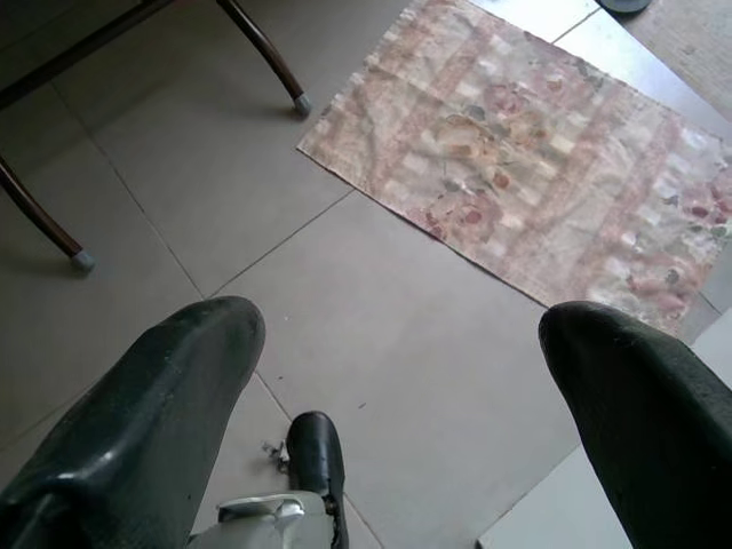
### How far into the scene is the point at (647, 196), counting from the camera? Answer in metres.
0.724 metres

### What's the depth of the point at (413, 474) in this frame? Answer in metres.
0.643 metres

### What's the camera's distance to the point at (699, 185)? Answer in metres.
0.726 metres

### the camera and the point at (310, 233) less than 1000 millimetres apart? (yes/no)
yes

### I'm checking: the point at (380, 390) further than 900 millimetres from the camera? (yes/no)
no

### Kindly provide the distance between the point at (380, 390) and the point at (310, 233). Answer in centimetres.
26.2 centimetres

